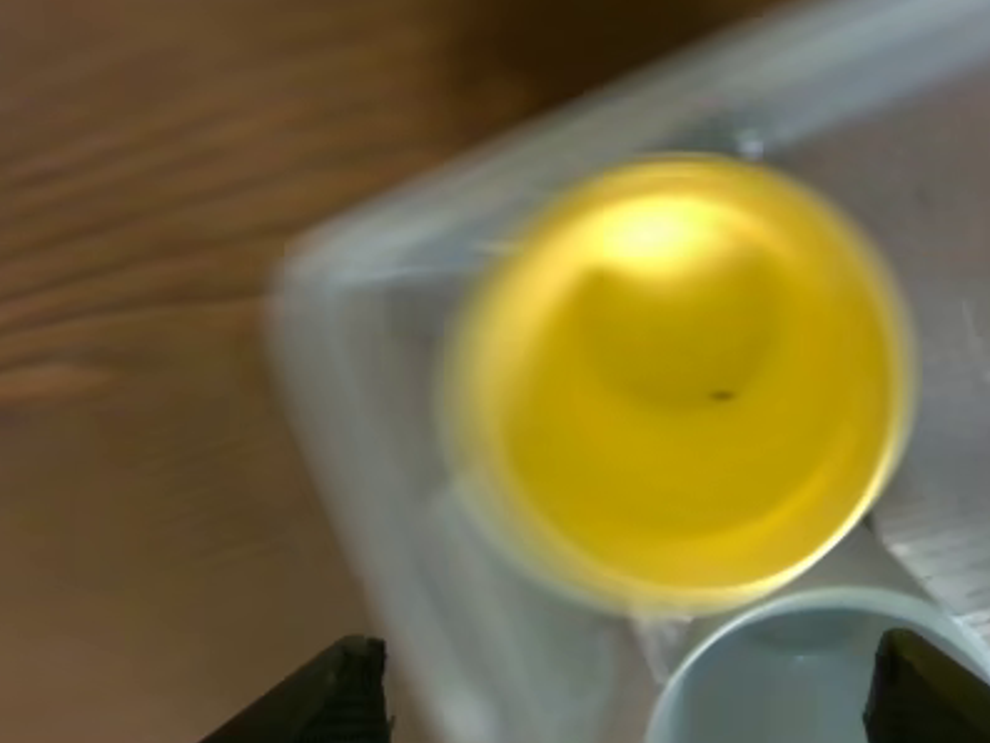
1. how far is the yellow cup away from the gripper tips
[m] Roughly is fine. Number only.
0.07
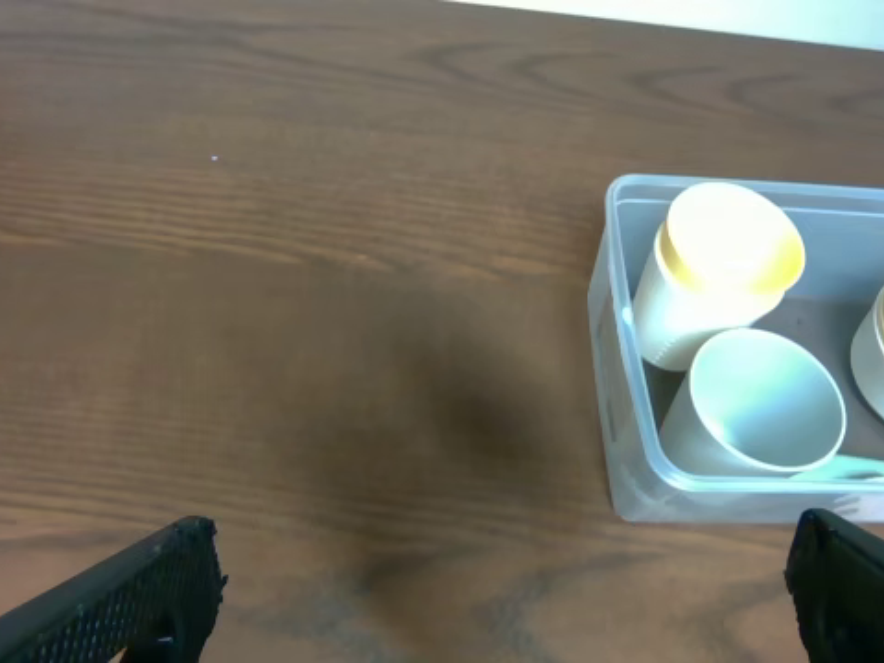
2. how far is the container @ [870, 229] away from the gripper tips
[m] Roughly is fine. Number only.
0.38
